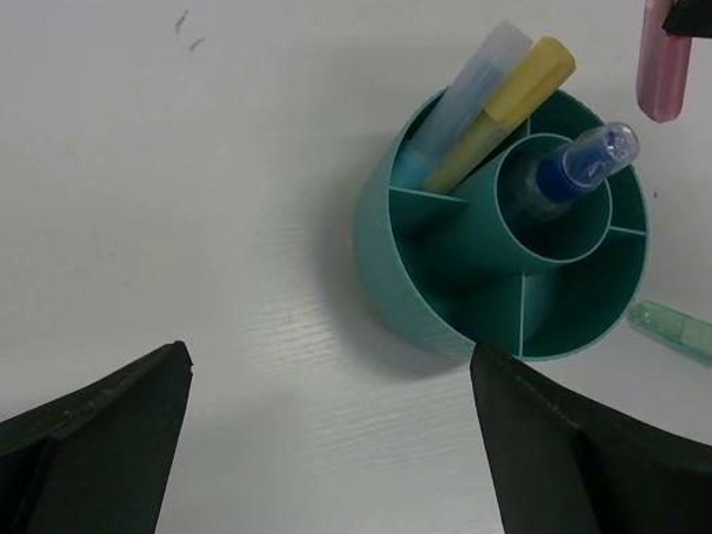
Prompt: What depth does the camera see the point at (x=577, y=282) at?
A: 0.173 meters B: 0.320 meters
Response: B: 0.320 meters

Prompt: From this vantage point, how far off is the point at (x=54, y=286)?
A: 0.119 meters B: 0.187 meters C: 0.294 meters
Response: C: 0.294 meters

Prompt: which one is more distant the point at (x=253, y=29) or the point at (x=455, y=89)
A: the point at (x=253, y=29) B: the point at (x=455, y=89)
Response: A: the point at (x=253, y=29)

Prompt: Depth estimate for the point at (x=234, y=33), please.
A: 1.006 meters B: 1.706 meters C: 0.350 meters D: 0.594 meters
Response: C: 0.350 meters

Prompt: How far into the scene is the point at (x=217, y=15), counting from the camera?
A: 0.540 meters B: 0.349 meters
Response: B: 0.349 meters

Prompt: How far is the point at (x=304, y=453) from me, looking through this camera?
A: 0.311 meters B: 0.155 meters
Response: A: 0.311 meters

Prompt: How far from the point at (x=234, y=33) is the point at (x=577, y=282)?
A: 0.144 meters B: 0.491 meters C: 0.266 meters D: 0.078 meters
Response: C: 0.266 meters

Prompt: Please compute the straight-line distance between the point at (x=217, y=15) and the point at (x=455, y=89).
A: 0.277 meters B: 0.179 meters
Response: B: 0.179 meters

